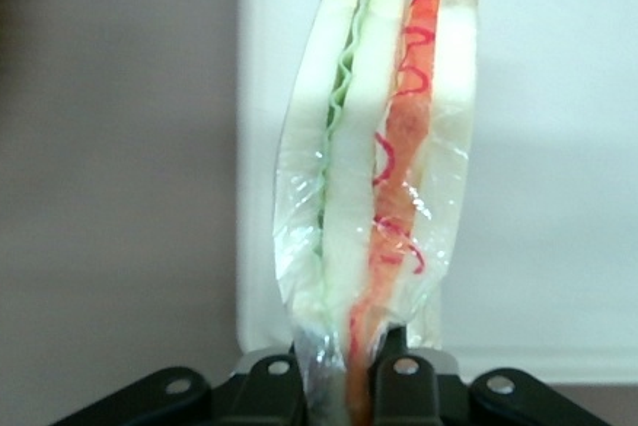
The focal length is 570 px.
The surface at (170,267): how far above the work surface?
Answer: 0.0 centimeters
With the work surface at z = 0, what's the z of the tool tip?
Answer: 16.4 centimeters
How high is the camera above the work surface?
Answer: 31.3 centimeters
